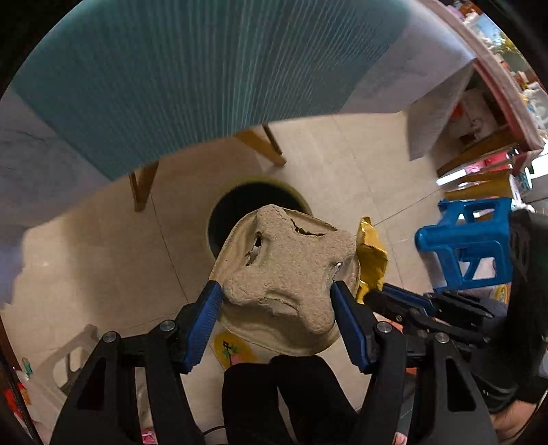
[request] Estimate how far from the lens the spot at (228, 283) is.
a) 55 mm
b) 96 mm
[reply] b
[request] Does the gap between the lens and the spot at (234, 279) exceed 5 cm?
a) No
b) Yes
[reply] b
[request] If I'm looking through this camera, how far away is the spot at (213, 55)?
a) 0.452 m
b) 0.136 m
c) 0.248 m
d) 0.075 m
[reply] d
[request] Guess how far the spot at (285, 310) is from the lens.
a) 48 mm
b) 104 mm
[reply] b
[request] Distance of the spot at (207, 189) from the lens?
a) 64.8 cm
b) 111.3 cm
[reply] a
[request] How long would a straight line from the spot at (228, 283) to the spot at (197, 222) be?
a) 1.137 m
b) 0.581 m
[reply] b
